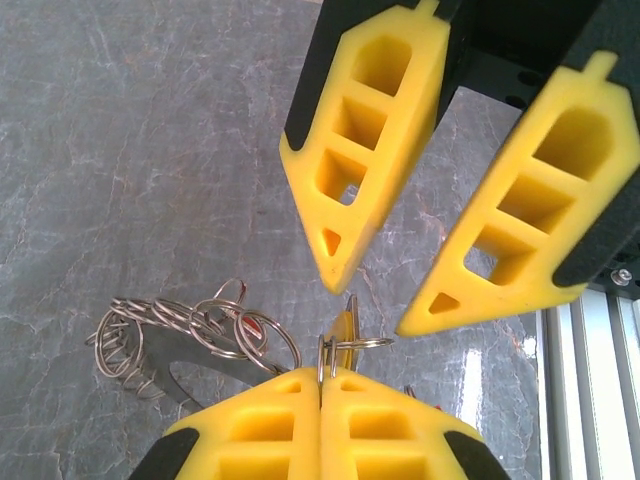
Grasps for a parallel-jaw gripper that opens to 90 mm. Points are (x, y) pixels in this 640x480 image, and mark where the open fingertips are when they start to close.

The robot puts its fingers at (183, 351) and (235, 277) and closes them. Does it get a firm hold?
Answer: Yes

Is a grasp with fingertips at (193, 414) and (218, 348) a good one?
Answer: No

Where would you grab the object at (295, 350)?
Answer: [[239, 336], [258, 300]]

